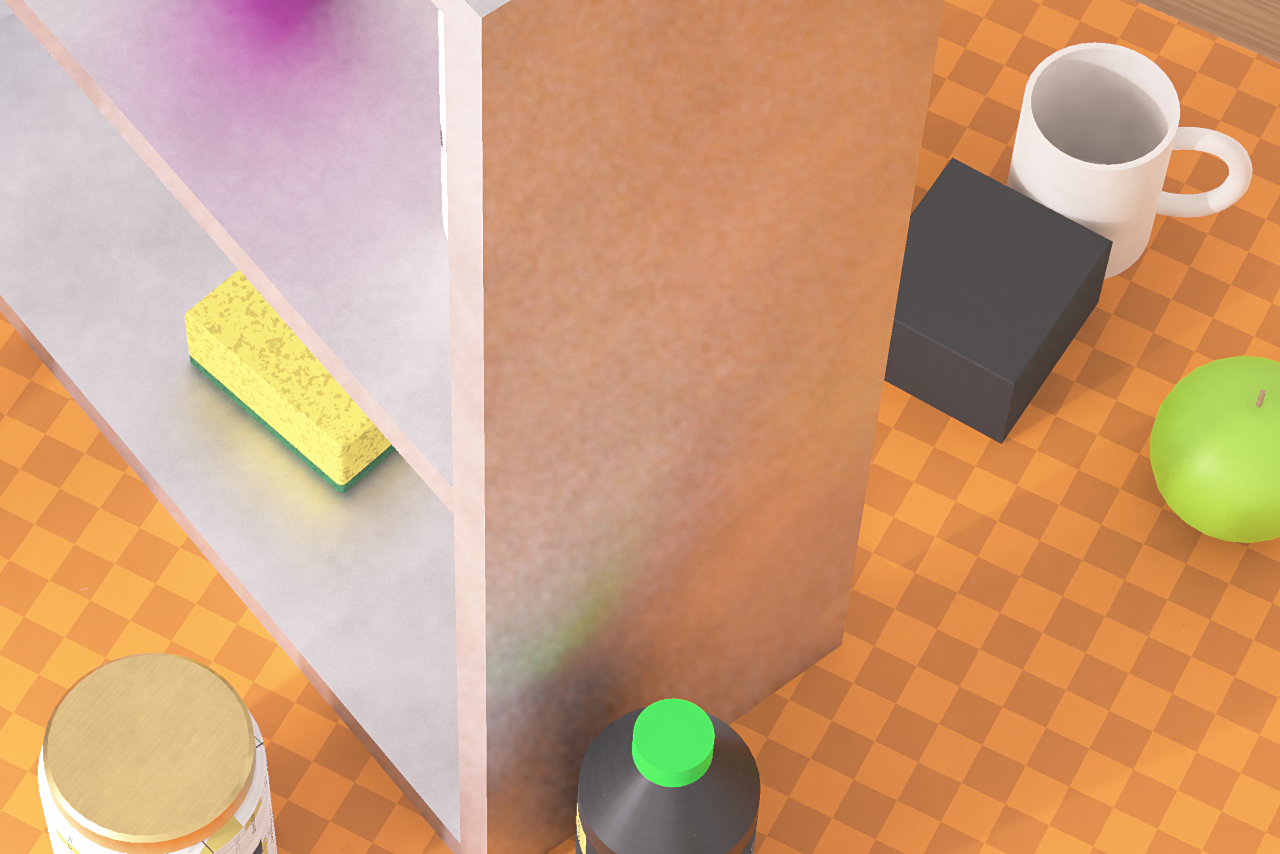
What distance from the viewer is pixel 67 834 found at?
4.823 feet

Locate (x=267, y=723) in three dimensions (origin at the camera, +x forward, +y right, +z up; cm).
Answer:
(161.7, -15.2, -12.1)

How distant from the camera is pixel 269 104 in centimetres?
140.8

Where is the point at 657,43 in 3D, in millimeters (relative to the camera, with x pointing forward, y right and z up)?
(1156, 5, 112)

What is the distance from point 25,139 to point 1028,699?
19.81 inches

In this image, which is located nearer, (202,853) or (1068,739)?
(202,853)

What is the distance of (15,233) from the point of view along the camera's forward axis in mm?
1714

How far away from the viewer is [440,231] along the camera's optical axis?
1.382m

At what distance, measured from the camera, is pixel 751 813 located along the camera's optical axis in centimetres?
149.1

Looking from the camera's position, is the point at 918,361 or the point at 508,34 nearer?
the point at 508,34

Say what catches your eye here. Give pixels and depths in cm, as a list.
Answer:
- bottle [667,785]: 146.3 cm
- box [989,298]: 167.3 cm

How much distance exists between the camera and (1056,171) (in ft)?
5.500

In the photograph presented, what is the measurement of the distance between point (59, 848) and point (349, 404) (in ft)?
0.789

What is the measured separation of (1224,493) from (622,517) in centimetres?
33.7

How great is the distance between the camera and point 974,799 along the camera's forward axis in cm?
160.9

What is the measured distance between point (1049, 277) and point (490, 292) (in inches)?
20.76

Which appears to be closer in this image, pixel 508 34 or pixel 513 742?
pixel 508 34

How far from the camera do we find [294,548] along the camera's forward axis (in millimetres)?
1639
